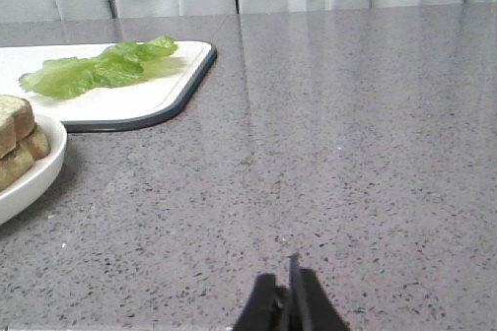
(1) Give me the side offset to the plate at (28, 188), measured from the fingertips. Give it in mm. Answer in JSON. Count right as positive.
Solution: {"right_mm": -145}
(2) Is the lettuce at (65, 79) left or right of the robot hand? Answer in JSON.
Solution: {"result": "left"}
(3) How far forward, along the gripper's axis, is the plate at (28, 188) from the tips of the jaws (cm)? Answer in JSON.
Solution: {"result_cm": 15.7}
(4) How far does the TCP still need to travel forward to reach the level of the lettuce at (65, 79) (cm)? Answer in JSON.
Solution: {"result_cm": 33.9}
